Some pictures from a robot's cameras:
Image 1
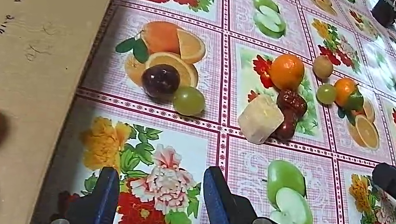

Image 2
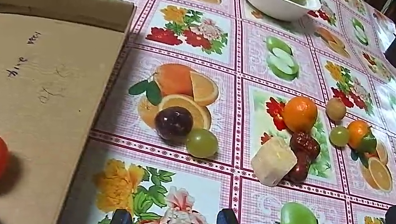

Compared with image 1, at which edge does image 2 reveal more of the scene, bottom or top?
top
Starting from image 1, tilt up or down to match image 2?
up
